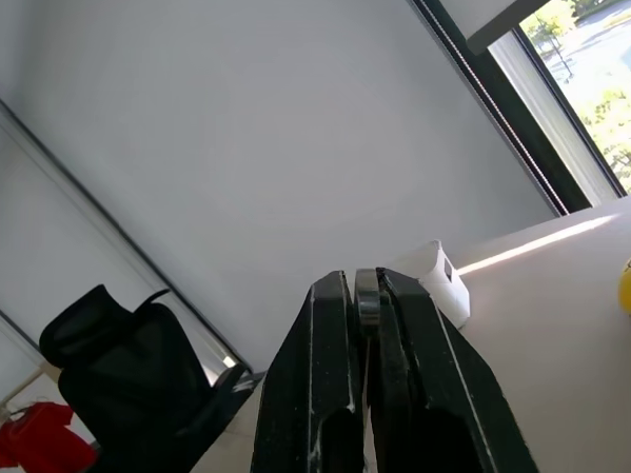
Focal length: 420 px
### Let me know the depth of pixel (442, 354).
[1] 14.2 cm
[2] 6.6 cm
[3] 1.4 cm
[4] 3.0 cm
2

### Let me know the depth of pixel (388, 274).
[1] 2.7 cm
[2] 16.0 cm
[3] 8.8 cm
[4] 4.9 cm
3

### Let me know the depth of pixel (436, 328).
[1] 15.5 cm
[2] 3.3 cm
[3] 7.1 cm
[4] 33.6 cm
3

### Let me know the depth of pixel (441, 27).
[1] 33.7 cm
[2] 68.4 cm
2

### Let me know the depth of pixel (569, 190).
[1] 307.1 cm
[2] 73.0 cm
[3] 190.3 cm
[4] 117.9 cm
2

